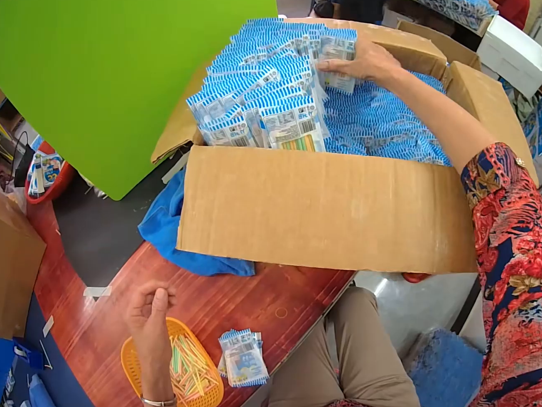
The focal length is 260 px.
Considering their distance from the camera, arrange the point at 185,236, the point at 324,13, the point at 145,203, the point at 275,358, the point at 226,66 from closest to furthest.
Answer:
1. the point at 185,236
2. the point at 226,66
3. the point at 275,358
4. the point at 145,203
5. the point at 324,13

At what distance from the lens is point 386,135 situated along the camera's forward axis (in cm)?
35.9

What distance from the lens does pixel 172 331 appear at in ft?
1.499

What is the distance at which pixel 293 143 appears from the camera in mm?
314

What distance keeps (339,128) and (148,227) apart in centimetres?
45.7

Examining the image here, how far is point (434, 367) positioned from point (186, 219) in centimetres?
95.1

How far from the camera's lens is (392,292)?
1.001m

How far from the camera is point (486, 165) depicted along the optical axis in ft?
0.586

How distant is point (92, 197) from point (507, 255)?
0.879 metres

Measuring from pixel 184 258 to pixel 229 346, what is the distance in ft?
0.654

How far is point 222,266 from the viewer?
1.634ft

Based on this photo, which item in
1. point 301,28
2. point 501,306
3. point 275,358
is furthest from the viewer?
point 275,358

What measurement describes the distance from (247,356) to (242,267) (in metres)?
0.177

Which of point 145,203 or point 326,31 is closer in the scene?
point 326,31

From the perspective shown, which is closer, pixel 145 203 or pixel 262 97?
pixel 262 97

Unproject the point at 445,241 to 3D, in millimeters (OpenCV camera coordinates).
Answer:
(185, 40, 227)

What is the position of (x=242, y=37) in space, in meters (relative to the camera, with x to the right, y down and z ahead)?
(-0.055, -0.267, 0.353)

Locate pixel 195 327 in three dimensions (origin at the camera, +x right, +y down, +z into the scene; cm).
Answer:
(-16.2, 25.0, 47.1)

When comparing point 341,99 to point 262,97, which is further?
point 341,99

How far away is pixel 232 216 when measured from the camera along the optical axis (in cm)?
27.5

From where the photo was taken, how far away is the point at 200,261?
0.504 m

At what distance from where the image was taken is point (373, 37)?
0.369m

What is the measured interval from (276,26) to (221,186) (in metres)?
0.295
